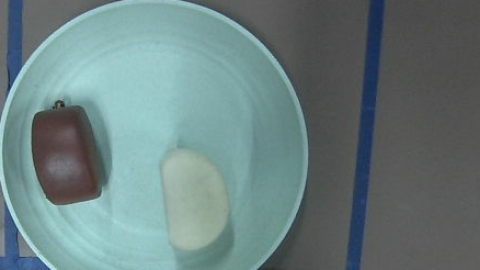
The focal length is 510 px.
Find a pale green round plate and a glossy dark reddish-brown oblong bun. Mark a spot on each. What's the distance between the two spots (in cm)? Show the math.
Pale green round plate: pixel (164, 74), depth ≈ 34.3 cm
Glossy dark reddish-brown oblong bun: pixel (65, 152), depth ≈ 31.2 cm
Offset across the image ≈ 8.1 cm
Depth offset = 34.3 - 31.2 = 3.1 cm
Distance = √(offset across the image² + depth offset²) = √(8.1² + 3.1²) = 8.7 cm
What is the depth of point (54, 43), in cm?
32.1
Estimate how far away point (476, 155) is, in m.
0.348
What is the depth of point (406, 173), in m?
0.350
